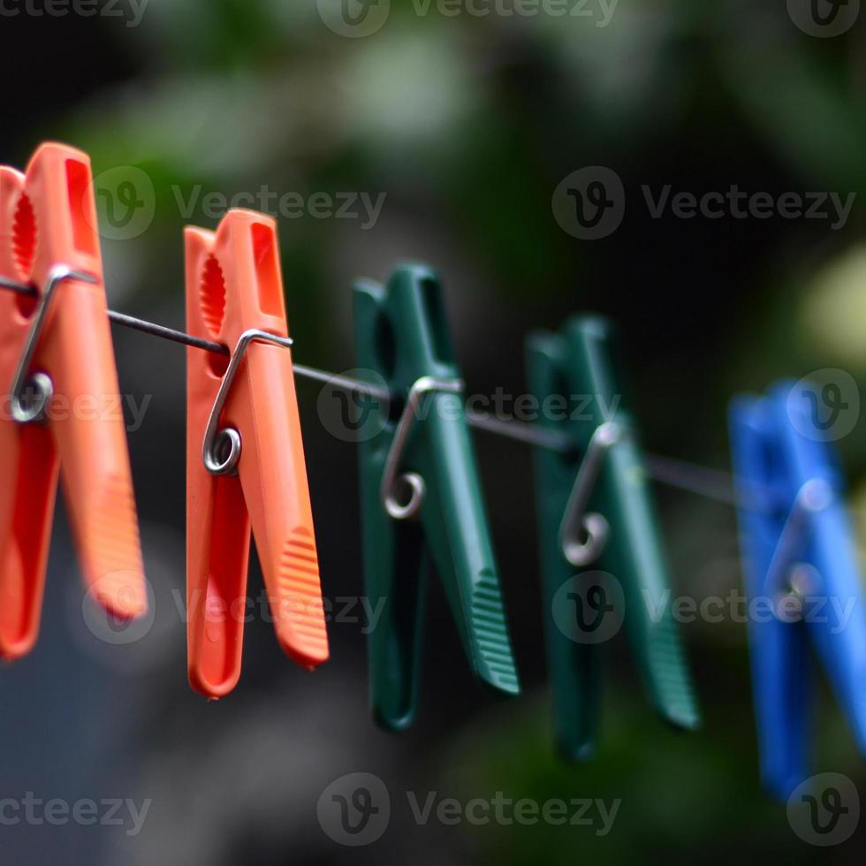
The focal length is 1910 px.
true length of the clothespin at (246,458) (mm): 70
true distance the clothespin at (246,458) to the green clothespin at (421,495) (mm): 39
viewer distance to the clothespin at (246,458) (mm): 278
